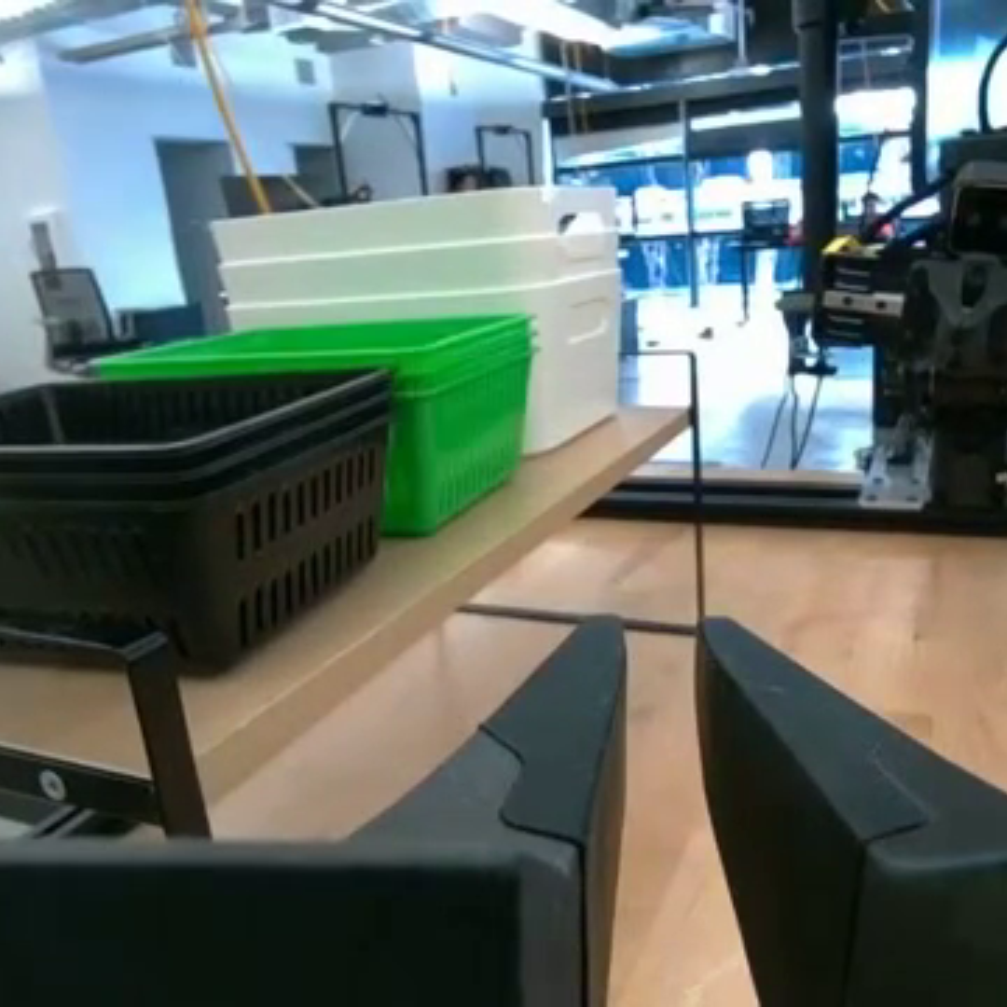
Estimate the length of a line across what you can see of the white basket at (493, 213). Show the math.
Physical size ≈ 20.6 cm
Edges: (217, 242), (612, 203)
Apparent size = sqrt((612 - 217)^2 + (242 - 203)^2) = 397 px
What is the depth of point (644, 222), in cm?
466.9
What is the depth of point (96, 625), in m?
0.24
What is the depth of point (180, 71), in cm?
513.6
